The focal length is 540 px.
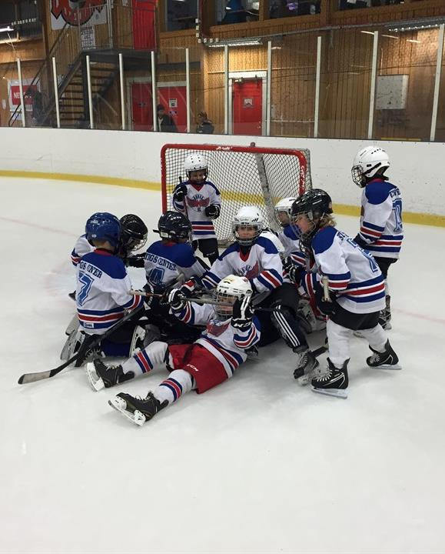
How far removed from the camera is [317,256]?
2084 mm

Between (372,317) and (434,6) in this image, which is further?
(434,6)

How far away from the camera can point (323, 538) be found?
1.46m

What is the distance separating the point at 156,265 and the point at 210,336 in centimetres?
58

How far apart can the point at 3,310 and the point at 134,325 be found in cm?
118

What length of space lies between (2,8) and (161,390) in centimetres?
1393

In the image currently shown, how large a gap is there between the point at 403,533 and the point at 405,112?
206 inches

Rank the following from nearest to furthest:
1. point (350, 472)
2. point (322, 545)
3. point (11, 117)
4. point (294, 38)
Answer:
point (322, 545), point (350, 472), point (294, 38), point (11, 117)

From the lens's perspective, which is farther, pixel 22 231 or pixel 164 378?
pixel 22 231

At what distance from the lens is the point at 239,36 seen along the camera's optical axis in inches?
387

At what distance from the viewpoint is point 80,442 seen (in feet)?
6.23

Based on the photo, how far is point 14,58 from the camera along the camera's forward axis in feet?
40.7

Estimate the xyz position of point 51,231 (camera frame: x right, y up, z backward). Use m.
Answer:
(-1.73, 0.46, -5.48)

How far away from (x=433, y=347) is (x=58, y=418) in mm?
1815

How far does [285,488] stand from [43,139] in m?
8.82

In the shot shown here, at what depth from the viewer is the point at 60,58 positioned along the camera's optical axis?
10289 mm

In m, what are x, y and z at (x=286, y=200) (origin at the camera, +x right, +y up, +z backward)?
(0.36, 0.44, -3.10)

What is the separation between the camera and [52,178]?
926 cm

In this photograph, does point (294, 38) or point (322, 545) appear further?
point (294, 38)

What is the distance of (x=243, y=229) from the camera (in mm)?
2455

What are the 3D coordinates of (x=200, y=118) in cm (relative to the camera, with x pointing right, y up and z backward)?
(-31, 224, -767)

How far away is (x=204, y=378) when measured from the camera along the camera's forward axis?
7.23ft

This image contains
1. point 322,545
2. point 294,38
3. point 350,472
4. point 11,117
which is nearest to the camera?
point 322,545
